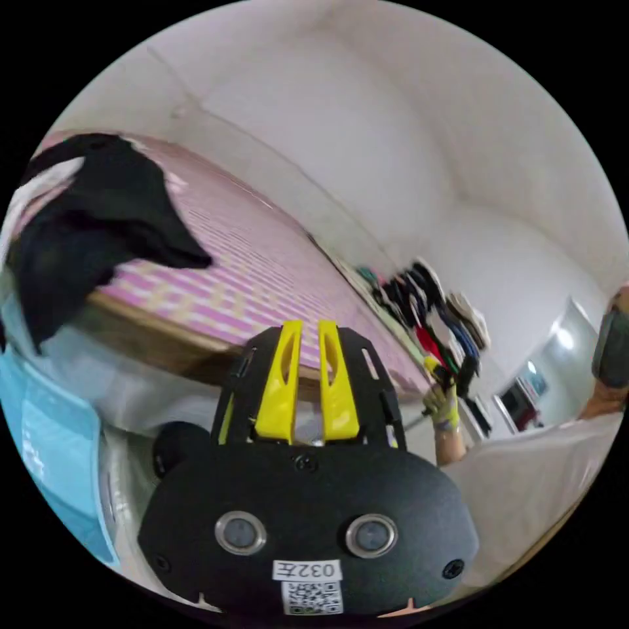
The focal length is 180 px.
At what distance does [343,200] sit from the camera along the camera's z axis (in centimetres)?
177.7

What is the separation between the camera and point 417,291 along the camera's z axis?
3.516 feet

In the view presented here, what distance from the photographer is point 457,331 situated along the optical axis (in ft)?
2.41

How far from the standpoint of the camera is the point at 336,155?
56.81 inches

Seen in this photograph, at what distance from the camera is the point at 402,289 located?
112.6 centimetres

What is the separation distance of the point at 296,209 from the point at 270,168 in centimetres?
52.0

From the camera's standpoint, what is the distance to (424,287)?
1059 mm

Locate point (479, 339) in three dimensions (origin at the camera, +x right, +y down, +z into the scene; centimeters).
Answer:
(85.4, 9.4, 73.2)

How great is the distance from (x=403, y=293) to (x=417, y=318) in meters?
0.21

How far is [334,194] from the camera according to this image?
1715 millimetres

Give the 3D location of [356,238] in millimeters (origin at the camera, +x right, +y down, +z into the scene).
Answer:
(501, -1014, 2081)

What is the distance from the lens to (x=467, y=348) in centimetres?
74.8

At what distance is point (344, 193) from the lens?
172.9 cm

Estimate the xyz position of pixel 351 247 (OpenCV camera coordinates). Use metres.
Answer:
(0.441, -0.904, 2.139)
